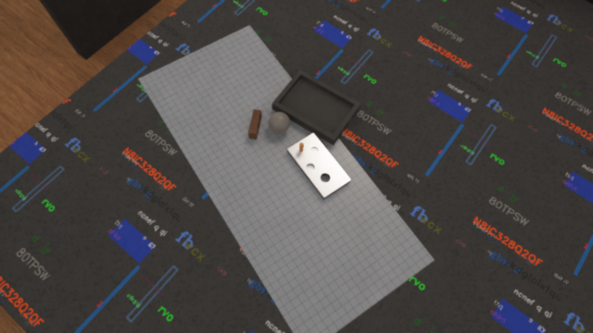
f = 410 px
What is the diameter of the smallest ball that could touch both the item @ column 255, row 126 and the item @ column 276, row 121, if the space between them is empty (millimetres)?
17
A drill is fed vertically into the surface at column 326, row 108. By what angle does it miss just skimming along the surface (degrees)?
90
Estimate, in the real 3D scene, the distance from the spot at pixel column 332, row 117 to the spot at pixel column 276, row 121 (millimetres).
110
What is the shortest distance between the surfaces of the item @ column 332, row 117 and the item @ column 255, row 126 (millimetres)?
24
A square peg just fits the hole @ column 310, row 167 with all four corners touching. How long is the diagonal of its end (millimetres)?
16
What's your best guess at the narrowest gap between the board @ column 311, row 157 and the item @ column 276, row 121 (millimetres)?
29
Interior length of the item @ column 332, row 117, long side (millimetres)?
120
